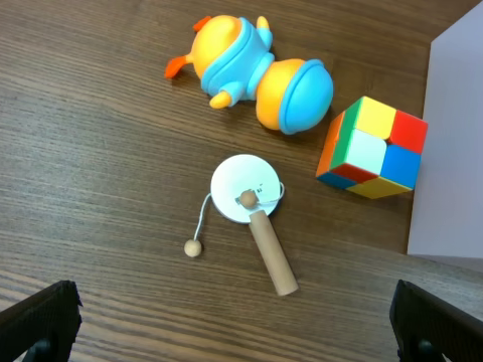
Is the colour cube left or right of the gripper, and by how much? right by 8.5 centimeters
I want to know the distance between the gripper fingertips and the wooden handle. 13.0 centimeters
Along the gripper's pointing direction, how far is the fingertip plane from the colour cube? 12.2 centimeters
